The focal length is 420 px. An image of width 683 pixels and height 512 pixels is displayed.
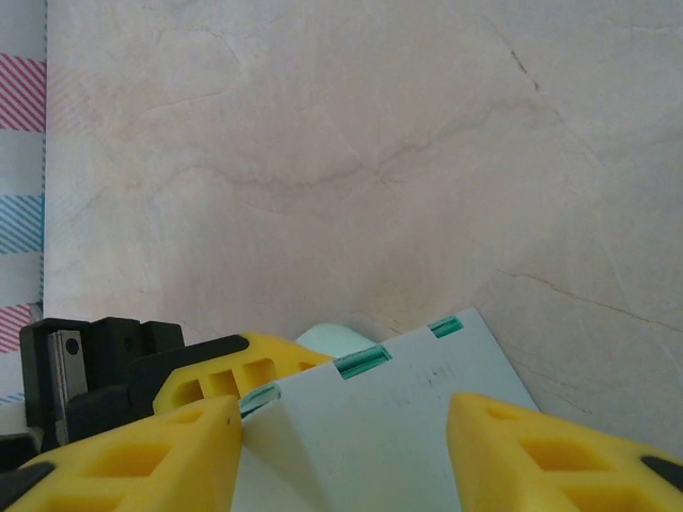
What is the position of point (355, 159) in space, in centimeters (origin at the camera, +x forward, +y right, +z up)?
(19.4, 0.9, 4.5)

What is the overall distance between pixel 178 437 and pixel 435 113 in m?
0.14

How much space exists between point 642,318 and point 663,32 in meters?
0.08

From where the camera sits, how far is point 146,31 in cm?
30.8

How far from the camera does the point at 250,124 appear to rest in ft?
0.79

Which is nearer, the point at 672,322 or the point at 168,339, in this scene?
the point at 672,322

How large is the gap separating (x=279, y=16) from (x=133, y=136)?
0.610 feet

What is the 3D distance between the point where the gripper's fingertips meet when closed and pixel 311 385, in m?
0.01

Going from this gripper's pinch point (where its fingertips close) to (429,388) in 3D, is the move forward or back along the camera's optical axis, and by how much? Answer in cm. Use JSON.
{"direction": "forward", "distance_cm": 2.8}

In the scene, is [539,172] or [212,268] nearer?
[539,172]

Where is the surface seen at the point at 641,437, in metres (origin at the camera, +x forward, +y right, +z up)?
(0.131, 0.096, -0.057)

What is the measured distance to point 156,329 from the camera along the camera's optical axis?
0.601 ft

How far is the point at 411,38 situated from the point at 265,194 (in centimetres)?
11.3

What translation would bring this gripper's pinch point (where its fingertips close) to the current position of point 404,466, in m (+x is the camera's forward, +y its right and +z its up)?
(0.011, 0.016, -0.017)

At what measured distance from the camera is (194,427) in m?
0.07

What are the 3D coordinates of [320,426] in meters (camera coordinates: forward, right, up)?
(0.098, -0.004, -0.039)

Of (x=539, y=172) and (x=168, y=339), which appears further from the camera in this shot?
(x=168, y=339)

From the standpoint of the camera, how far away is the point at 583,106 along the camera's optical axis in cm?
13.2

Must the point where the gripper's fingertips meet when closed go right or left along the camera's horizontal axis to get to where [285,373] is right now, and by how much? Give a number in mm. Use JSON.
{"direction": "left", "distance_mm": 19}

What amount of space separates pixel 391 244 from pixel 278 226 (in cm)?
7.6

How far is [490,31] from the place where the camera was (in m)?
0.15

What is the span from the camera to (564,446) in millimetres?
70

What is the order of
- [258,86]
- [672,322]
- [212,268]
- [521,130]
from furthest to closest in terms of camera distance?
[212,268]
[258,86]
[521,130]
[672,322]

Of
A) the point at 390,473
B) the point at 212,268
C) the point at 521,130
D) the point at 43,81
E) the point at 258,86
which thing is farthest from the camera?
the point at 43,81

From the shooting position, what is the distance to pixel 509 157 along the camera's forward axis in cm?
14.8

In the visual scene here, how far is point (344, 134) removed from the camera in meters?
0.20

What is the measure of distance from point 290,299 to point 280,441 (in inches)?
5.53
